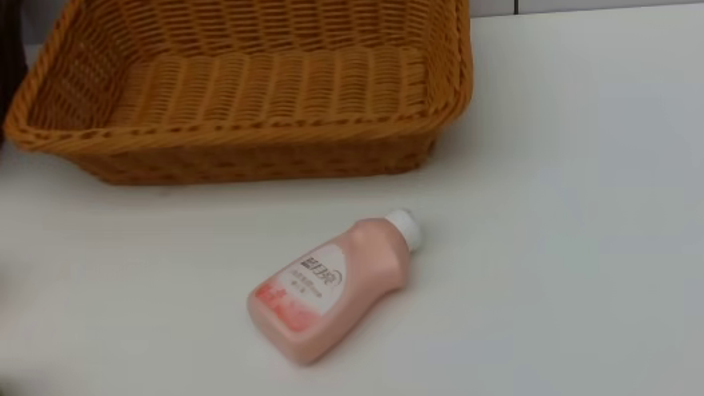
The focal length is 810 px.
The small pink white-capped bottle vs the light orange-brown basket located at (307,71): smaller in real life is the small pink white-capped bottle.
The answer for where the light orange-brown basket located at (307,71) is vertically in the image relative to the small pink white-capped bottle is up.
